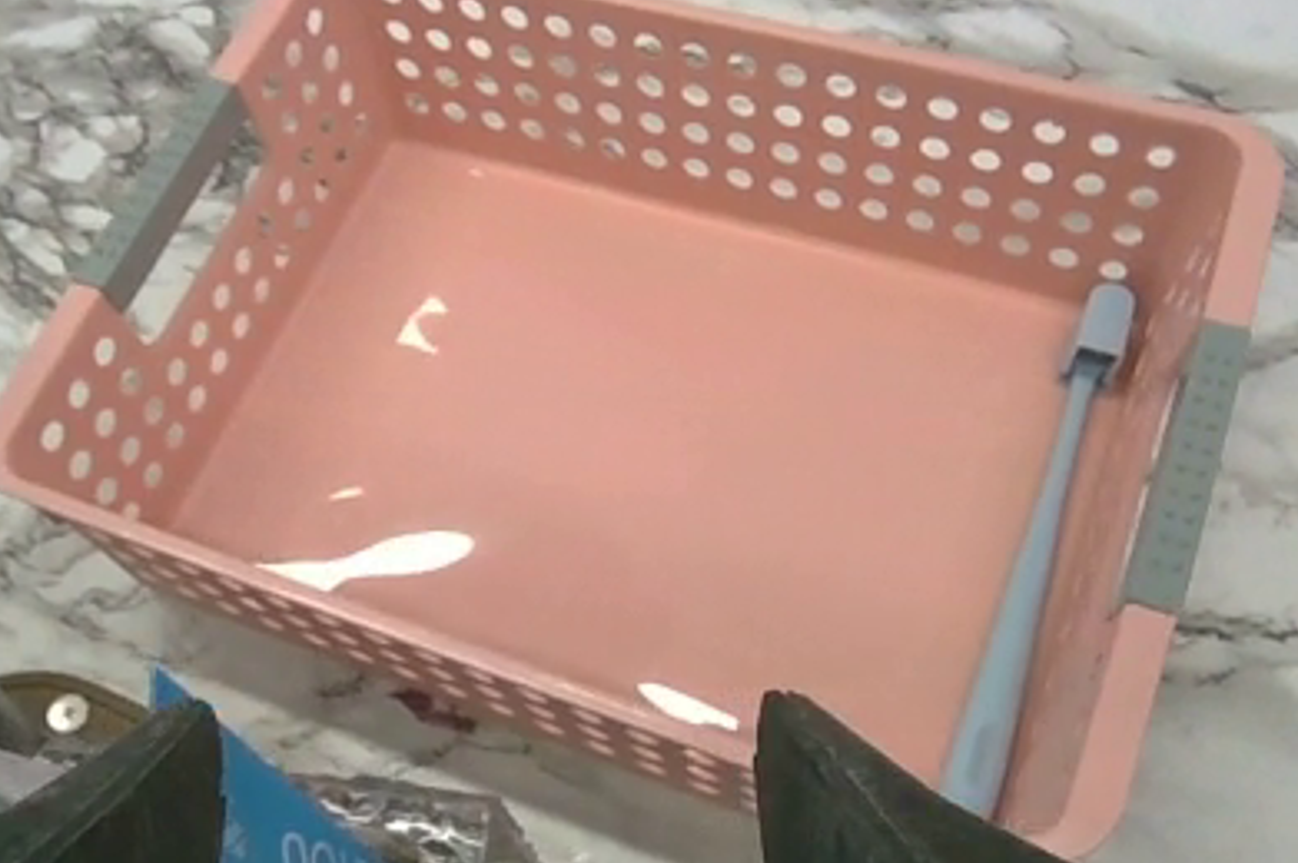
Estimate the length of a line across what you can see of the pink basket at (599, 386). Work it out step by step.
Actual size ≈ 29.7 cm
Edge pixels: (85, 265), (1204, 509)
Apparent size = √((1204 − 85)² + (509 − 265)²) = 1145 px
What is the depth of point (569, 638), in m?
0.388
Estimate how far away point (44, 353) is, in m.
0.356
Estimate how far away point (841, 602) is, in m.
0.381
